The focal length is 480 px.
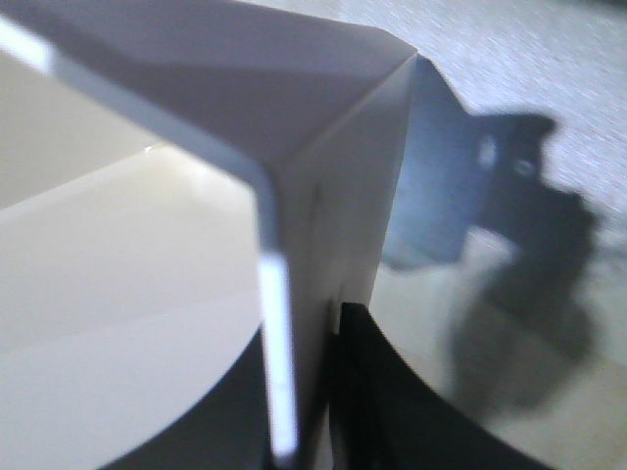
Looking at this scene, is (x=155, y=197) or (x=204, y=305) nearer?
(x=204, y=305)

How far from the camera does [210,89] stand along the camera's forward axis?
0.249ft

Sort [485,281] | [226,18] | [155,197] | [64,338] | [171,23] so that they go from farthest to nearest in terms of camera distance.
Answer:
[485,281], [155,197], [64,338], [226,18], [171,23]

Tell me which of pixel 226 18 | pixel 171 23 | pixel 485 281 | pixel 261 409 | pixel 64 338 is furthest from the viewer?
pixel 485 281

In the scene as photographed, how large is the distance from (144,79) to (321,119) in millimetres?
28

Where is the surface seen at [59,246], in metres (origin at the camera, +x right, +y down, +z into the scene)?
(-0.183, 0.020, 0.351)

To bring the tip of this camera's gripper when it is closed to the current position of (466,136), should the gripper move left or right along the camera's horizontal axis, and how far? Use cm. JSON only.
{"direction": "right", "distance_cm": 18.3}

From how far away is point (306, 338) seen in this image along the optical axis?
0.08 metres

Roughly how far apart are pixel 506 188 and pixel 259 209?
0.57 meters

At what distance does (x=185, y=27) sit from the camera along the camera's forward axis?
0.315 feet

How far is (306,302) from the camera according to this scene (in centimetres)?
8.0

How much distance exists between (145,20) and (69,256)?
297 millimetres

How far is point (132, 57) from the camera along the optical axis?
7.4 centimetres

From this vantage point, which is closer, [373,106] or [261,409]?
[261,409]

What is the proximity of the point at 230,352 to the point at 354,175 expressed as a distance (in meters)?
0.31

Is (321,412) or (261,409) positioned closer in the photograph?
(261,409)

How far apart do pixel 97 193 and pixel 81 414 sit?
0.799 ft

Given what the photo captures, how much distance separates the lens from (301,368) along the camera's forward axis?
7.9 cm

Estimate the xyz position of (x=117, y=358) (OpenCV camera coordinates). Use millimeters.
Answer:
(-102, 72, 252)

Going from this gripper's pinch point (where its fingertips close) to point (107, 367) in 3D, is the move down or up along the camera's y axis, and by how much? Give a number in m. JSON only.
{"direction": "down", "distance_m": 0.045}

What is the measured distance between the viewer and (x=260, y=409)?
7.4cm

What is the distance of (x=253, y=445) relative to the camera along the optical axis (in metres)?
0.06

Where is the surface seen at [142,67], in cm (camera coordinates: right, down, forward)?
(-2.6, -2.3, 7.3)

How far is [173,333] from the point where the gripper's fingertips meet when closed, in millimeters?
179

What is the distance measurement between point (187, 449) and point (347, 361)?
4.7cm

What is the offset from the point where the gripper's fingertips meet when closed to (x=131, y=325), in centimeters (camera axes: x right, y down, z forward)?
(-10.4, 3.1, 15.7)

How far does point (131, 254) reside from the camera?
1.149 feet
